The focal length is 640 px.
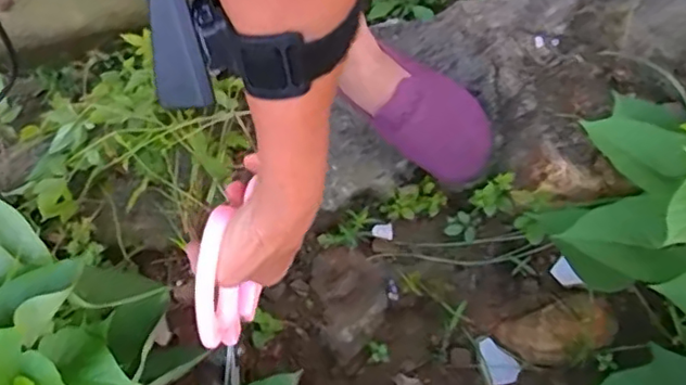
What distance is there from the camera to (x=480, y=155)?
642 mm

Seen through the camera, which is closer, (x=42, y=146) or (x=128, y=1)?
(x=42, y=146)

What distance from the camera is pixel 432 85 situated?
2.108ft

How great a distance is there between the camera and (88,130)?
77.3 cm

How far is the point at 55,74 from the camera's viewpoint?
1.744 meters

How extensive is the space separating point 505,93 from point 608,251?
0.219 m

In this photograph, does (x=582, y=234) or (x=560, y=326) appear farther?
(x=560, y=326)

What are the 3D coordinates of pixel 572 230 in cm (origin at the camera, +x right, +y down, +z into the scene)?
(18.2, 3.0, 52.3)

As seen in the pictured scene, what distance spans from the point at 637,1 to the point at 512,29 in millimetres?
125

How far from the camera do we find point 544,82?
0.647 metres

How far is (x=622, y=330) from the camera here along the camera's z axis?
628mm

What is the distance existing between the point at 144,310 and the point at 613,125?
39.9 cm

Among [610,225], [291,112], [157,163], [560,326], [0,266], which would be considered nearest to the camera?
[291,112]

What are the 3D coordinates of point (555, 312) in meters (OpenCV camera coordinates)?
(0.204, 0.116, 0.630)

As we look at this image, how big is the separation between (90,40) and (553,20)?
1427mm

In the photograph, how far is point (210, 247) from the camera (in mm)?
398

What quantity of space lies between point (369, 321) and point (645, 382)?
0.240 metres

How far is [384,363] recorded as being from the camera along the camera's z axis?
2.100 feet

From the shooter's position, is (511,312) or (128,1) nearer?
(511,312)

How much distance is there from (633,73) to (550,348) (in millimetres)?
278

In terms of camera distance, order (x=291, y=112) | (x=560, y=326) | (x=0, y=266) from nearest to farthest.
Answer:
(x=291, y=112) < (x=0, y=266) < (x=560, y=326)

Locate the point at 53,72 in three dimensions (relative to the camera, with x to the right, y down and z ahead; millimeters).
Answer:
(-805, -335, 1743)

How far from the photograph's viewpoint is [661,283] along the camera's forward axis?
1.537ft
